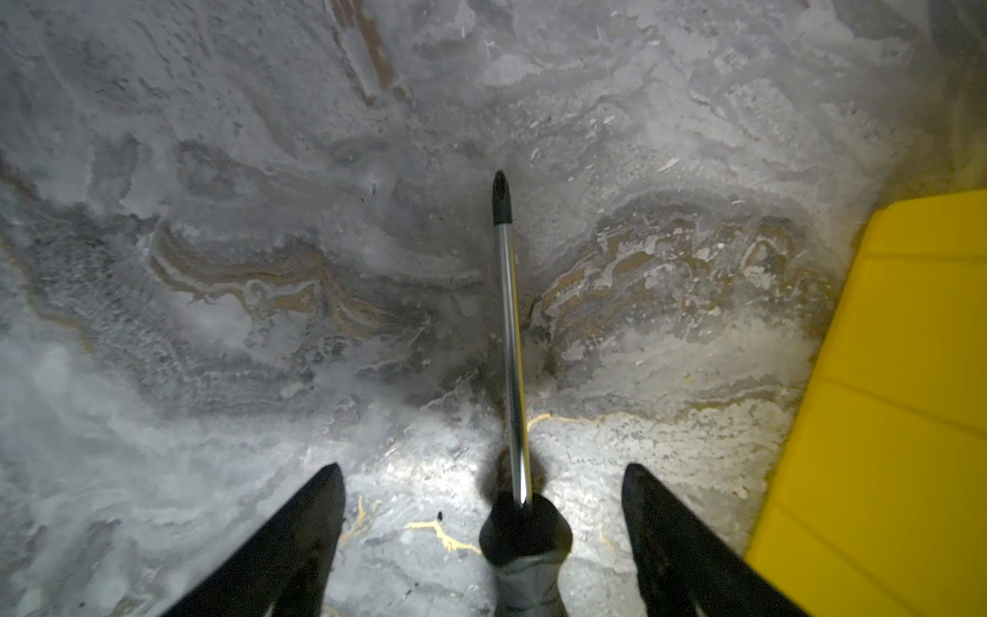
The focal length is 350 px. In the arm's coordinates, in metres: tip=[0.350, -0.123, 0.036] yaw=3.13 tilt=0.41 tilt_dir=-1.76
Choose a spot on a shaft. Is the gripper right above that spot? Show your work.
Shaft: pixel (510, 320)
Spot straight below the gripper: (478, 444)
Error right in the picture ≈ 0.010 m
Error up in the picture ≈ 0.042 m
Picture right, in the arm's axes = (cos(yaw), sin(yaw)) = (cos(3.13), sin(3.13)) = (-1.000, 0.012)
Picture up, in the arm's axes = (-sin(yaw), cos(yaw)) = (-0.012, -1.000)
Move = error right × picture right + error up × picture up = 0.010 × (-1.000, 0.012) + 0.042 × (-0.012, -1.000) = (-0.011, -0.042) m
Goal = tip + move = (0.350, -0.123) + (-0.011, -0.042) = (0.339, -0.165) m
Length of the move = √((-0.011)² + (-0.042)²) = 0.043 m
Lined up (within 0.02 m)? 0.043 ≥ 0.02, so no
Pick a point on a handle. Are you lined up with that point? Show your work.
Handle: pixel (526, 545)
Spot straight below the gripper: (478, 444)
Error right in the picture ≈ 0.012 m
Error up in the picture ≈ -0.018 m
Picture right, in the arm's axes = (cos(yaw), sin(yaw)) = (cos(3.13), sin(3.13)) = (-1.000, 0.012)
Picture up, in the arm's axes = (-sin(yaw), cos(yaw)) = (-0.012, -1.000)
Move = error right × picture right + error up × picture up = 0.012 × (-1.000, 0.012) + (-0.018) × (-0.012, -1.000) = (-0.012, 0.018) m
Goal = tip + move = (0.350, -0.123) + (-0.012, 0.018) = (0.338, -0.105) m
Length of the move = √((-0.012)² + 0.018²) = 0.022 m
Lined up (within 0.02 m)? 0.022 ≥ 0.02, so no
